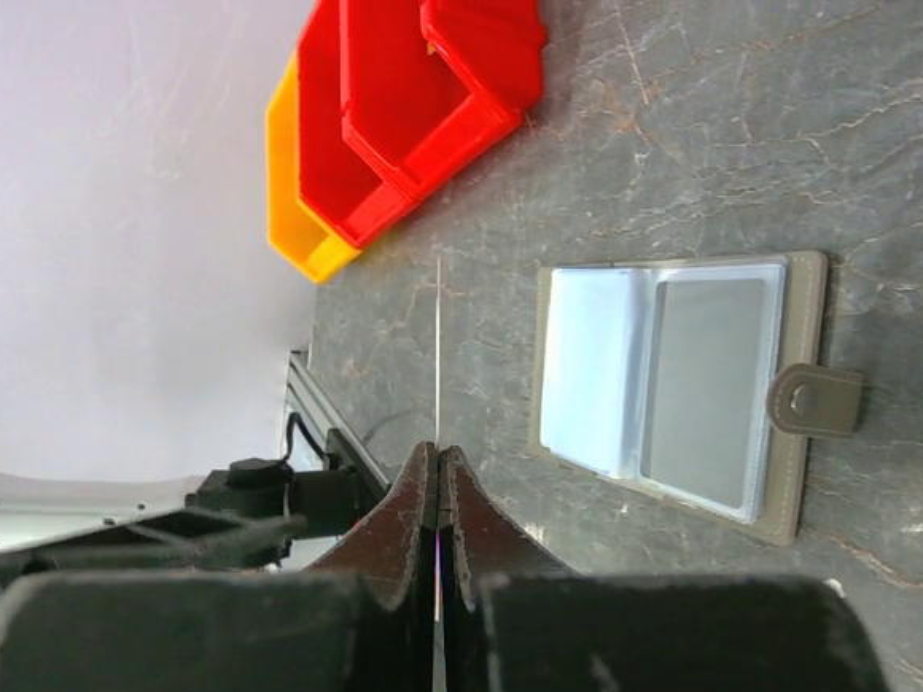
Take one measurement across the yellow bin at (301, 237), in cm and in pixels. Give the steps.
Actual size ~ 18.4 cm
Opposite edges: (268, 106), (325, 280)
Size in the image = sqrt((325 - 268)**2 + (280 - 106)**2) = 183 px
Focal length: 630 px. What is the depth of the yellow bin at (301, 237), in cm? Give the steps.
Distance = focal length * actual size / size in the image = 630 * 18.4 / 183 = 63.3 cm
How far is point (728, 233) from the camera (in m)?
0.25
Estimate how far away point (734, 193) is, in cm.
24.4
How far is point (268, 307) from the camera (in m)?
0.81
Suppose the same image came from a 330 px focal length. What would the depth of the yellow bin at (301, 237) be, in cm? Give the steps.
Distance = focal length * actual size / size in the image = 330 * 18.4 / 183 = 33.2 cm
